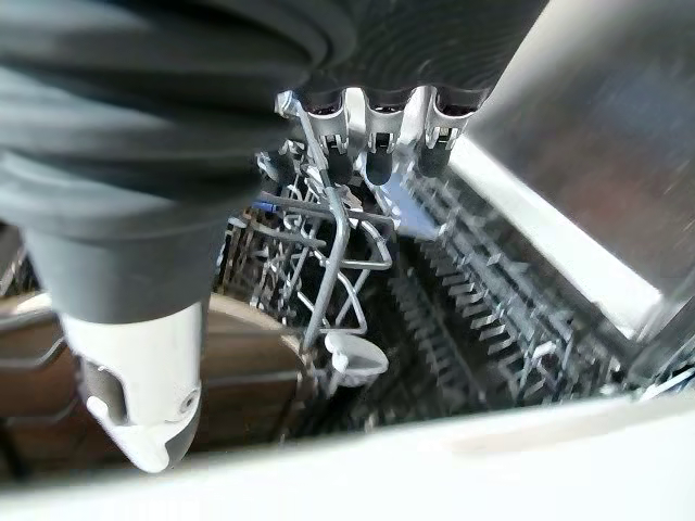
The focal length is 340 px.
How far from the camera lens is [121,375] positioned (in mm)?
76

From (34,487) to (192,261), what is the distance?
4.89 inches

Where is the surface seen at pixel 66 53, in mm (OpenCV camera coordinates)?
(-31, -26, 40)

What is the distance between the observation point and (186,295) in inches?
2.75

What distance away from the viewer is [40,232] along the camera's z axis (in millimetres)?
56

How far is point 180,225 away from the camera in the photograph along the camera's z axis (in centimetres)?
5.6

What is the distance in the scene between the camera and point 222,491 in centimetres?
12.9

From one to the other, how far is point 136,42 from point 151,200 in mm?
20

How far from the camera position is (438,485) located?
0.15 m

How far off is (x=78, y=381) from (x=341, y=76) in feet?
0.57

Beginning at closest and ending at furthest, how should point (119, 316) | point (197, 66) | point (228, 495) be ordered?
point (197, 66)
point (119, 316)
point (228, 495)

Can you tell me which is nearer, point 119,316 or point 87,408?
point 119,316

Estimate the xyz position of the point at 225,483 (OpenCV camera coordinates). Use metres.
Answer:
(-0.040, 0.079, 0.131)

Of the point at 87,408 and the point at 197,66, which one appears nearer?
the point at 197,66

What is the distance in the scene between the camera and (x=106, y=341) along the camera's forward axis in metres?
0.07

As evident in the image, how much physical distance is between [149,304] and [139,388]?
0.03 meters

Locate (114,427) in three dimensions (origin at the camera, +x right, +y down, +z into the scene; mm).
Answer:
(-54, 38, 86)

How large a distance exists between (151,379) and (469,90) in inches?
4.02

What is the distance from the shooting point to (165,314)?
7.0 centimetres

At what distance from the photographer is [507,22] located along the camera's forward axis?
0.06m

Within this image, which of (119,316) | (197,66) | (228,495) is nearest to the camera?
(197,66)

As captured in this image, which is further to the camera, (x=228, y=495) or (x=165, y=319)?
(x=228, y=495)
